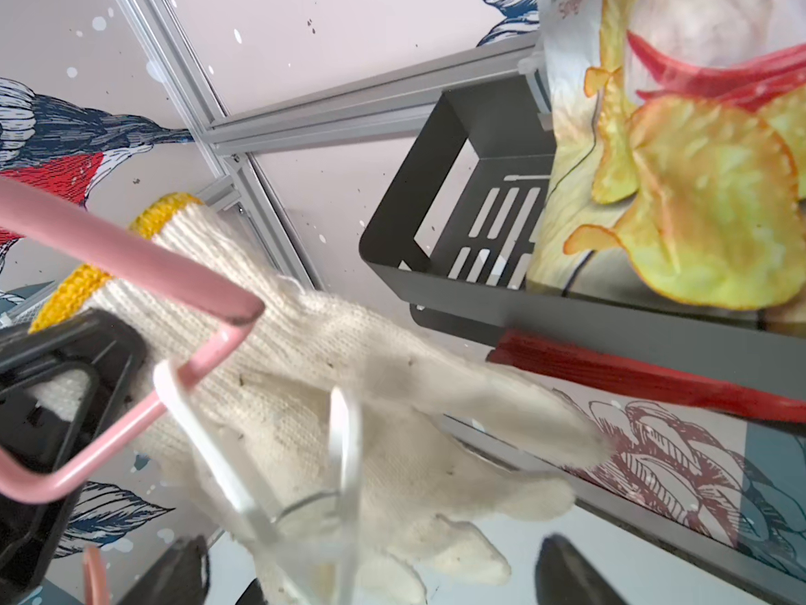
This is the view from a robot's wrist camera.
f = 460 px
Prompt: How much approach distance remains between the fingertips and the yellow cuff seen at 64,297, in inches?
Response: ~1.7 in

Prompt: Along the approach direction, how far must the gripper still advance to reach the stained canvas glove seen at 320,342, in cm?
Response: ~4.6 cm

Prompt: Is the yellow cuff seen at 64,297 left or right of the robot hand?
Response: Left

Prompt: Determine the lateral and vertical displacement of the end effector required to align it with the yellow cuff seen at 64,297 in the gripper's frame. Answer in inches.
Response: Left: 3.1 in; up: 1.3 in

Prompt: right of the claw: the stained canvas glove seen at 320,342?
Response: No

